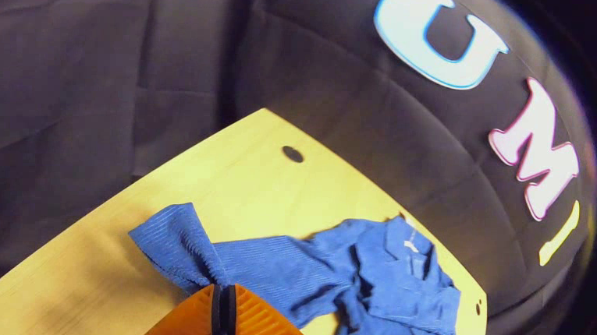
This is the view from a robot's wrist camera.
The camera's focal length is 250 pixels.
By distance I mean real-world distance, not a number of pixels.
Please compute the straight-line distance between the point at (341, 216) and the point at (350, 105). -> 29.8 cm
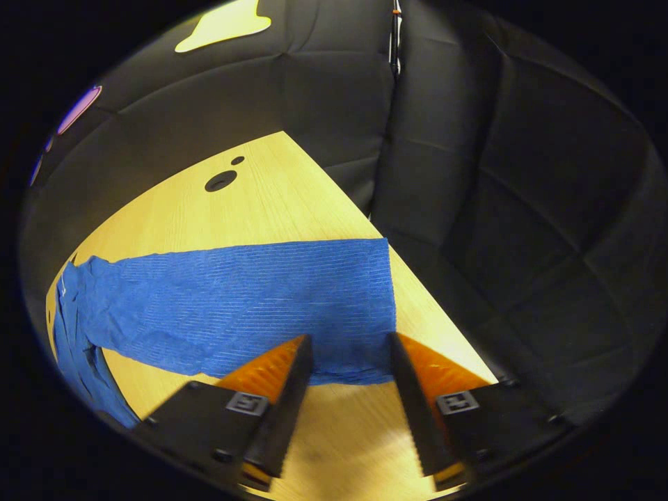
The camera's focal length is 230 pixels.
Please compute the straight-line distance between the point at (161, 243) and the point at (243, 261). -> 15.3 cm
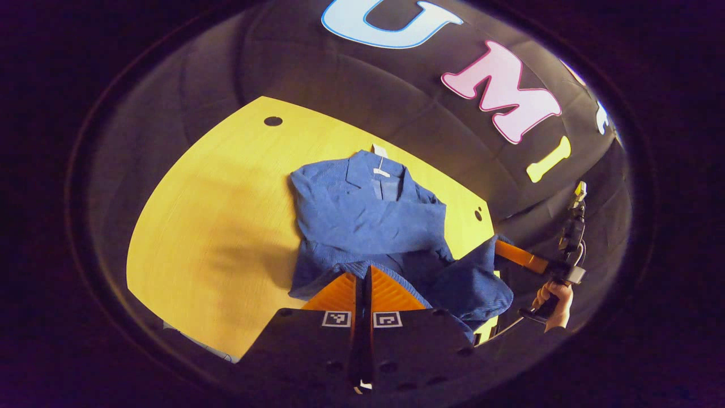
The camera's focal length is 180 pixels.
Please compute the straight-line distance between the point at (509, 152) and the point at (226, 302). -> 91.2 cm
